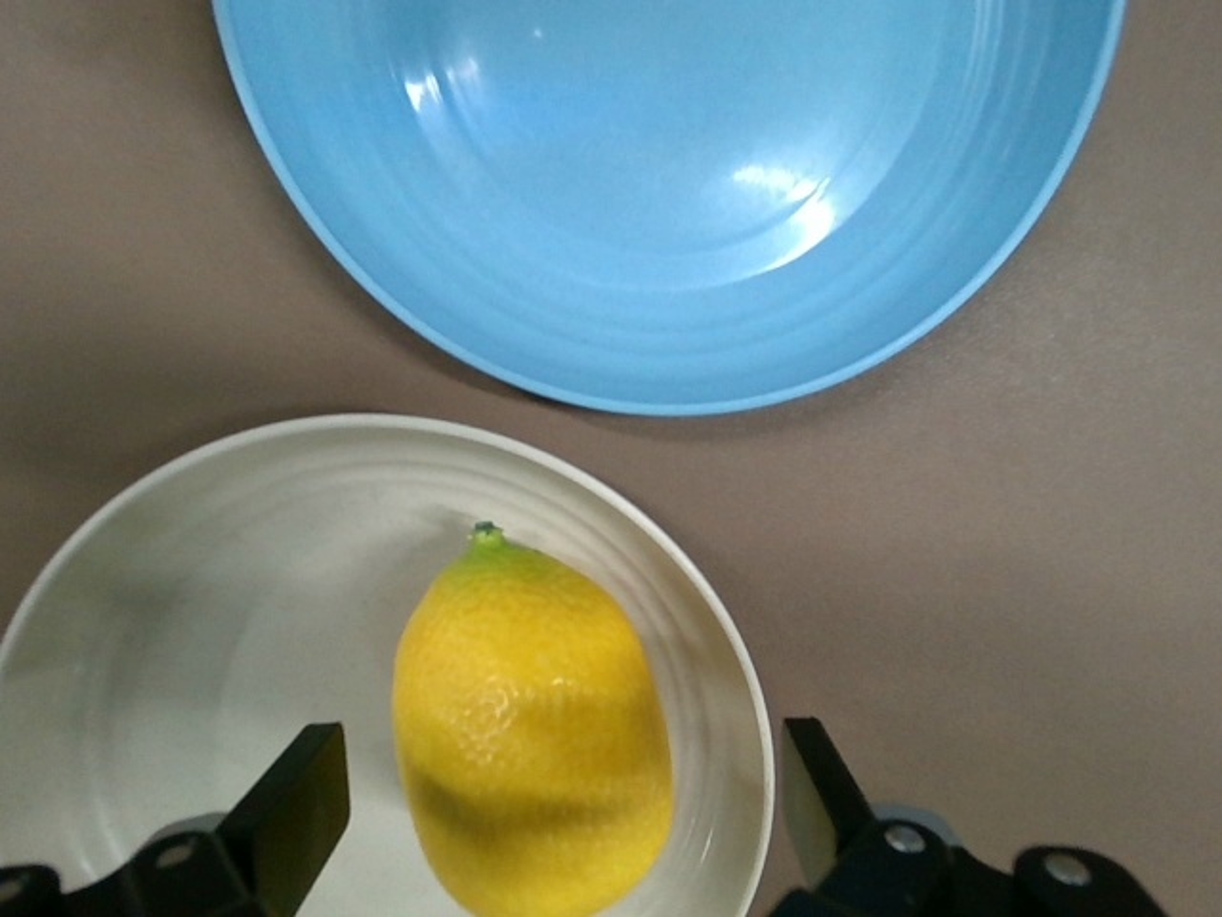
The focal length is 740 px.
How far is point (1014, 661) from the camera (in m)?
0.211
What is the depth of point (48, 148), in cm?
18.1
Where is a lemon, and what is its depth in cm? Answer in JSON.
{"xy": [531, 732], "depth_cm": 14.6}
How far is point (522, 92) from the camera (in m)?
0.177
